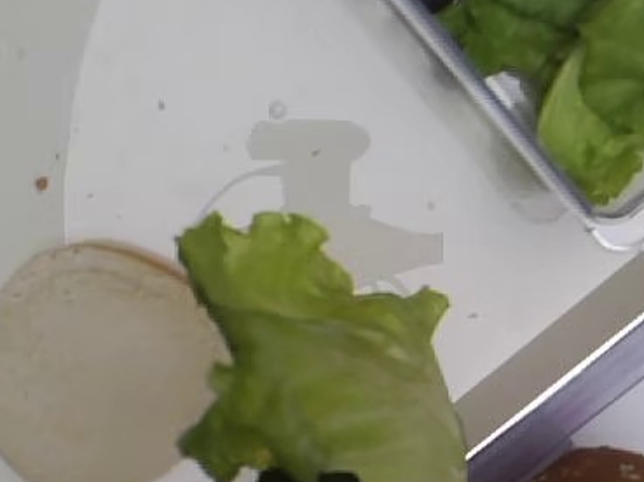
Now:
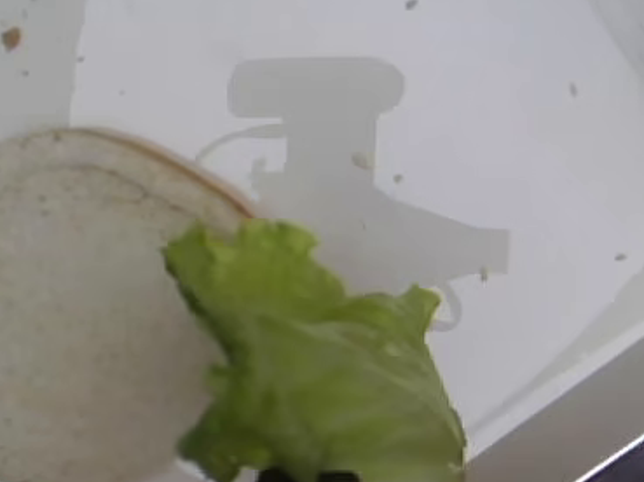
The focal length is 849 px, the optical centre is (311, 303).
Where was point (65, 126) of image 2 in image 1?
[81, 243]
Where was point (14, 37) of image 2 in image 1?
[43, 183]
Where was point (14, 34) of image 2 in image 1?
[43, 181]
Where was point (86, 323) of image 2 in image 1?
[100, 376]
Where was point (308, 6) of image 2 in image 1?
[245, 150]
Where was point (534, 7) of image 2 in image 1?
[400, 146]
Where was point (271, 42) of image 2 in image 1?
[221, 176]
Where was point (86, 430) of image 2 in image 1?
[102, 452]
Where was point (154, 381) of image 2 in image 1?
[149, 414]
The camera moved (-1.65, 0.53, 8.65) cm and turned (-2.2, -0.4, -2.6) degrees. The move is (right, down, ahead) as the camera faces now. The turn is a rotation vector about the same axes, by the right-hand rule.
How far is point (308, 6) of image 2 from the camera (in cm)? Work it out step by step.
In image 1: (245, 150)
Lens distortion: small
With the camera's turn undone = (245, 150) rotated by (2.2, 0.4, 2.6) degrees = (258, 113)
Parallax in y = 113 - 6 = 107 px
Pixels from centre = 113 - 303 = -190 px
Depth = (focal length · move down - pixels from centre · move ahead) / parallax = (849 · 0.53 - (-190) · 8.65) / 107 = (449.97 - (-1643.5)) / 107 = 2093.47 / 107 = 19.6 cm
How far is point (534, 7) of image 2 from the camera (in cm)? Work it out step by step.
In image 1: (400, 146)
Lens distortion: small
With the camera's turn undone = (400, 146) rotated by (2.2, 0.4, 2.6) degrees = (415, 116)
Parallax in x = 415 - 534 = -119 px
Pixels from centre = 415 - 311 = 104 px
Depth = (focal length · move right - pixels from centre · move ahead) / parallax = (849 · (-1.65) - 104 · 8.65) / (-119) = (-1400.85 - 899.6) / (-119) = -2300.45 / (-119) = 19.3 cm
